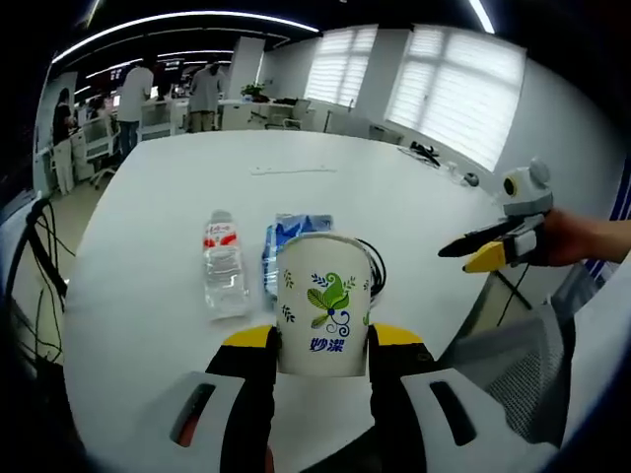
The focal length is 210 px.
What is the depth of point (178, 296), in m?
0.216
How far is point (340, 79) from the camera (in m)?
3.221
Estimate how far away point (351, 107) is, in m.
3.187
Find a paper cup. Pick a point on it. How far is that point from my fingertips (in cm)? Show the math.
Where the fingertips would meet: pixel (318, 315), depth: about 12.4 cm
Paper cup: pixel (322, 307), depth: about 10.2 cm
Ahead = object depth - fingertip depth = 10.2 - 12.4 = -2.2 cm
Right of the fingertips: about 0.3 cm
Down from the fingertips: about -1.3 cm
Total distance = sqrt(ahead^2 + right^2 + down^2) = sqrt((-2.2)^2 + 0.3^2 + (-1.3)^2) = 2.6 cm
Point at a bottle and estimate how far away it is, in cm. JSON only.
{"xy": [224, 278], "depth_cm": 22.8}
